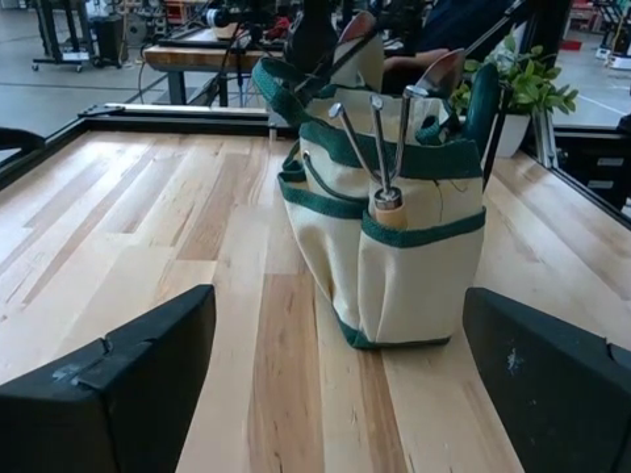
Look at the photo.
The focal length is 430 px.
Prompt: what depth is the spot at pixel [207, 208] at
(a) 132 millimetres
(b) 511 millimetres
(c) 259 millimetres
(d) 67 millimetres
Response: (b) 511 millimetres

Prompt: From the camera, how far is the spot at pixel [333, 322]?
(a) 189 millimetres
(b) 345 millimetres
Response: (b) 345 millimetres

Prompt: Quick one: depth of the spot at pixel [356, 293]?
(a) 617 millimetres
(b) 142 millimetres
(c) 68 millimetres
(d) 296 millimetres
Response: (d) 296 millimetres

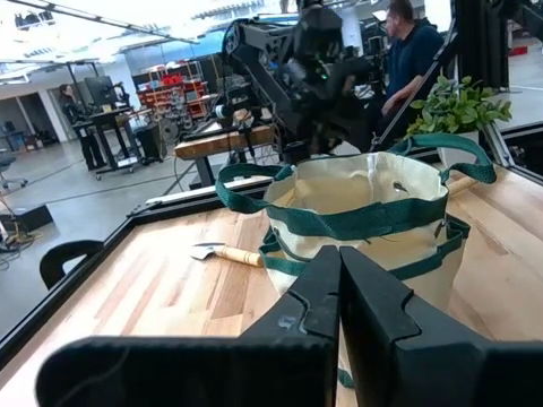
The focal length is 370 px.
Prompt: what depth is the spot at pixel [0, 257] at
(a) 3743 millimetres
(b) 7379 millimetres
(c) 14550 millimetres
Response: (a) 3743 millimetres

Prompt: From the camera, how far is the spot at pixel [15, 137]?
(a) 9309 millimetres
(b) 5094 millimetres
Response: (b) 5094 millimetres

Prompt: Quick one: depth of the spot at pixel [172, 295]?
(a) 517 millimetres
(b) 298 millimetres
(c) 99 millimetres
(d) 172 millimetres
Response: (a) 517 millimetres

